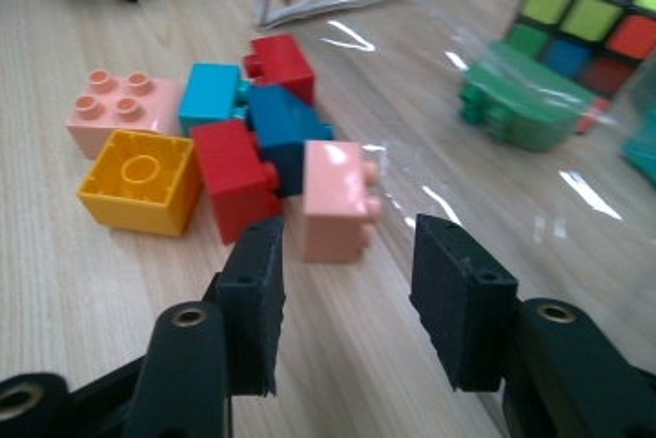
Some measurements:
Question: Looking at this image, is the pale pink brick at pixel (332,203) too wide for a gripper whose fingers open to 0.054 meters? Answer yes or no.
Answer: No

Question: Where is the pale pink brick at pixel (332,203) relative to the green brick at pixel (522,103) in the image, left or right?
Answer: Left

Question: To get to the green brick at pixel (522,103), what vertical direction in the photo does the pale pink brick at pixel (332,203) need to move in?
Answer: Up

